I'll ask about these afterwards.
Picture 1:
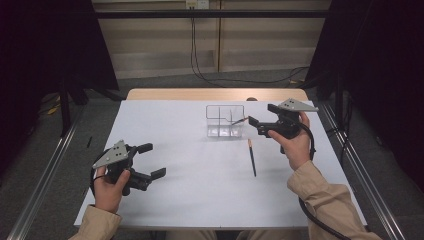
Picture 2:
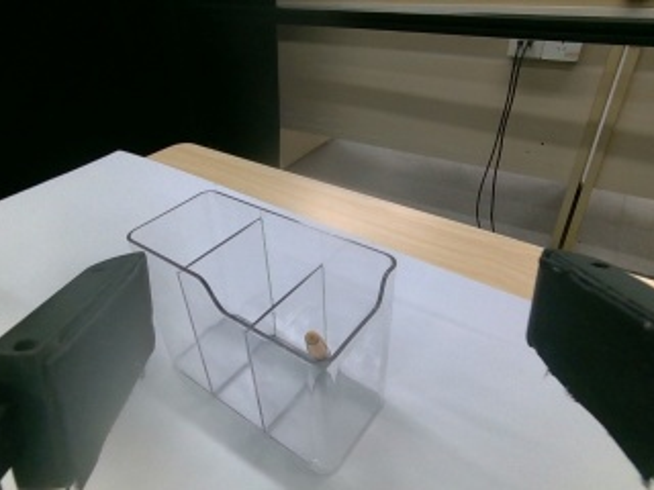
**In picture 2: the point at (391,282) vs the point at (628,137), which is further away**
The point at (628,137)

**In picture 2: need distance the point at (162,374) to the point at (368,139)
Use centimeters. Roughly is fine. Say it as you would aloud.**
One hundred forty-four centimetres

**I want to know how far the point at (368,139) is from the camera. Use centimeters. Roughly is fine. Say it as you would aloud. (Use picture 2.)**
One hundred sixty-one centimetres

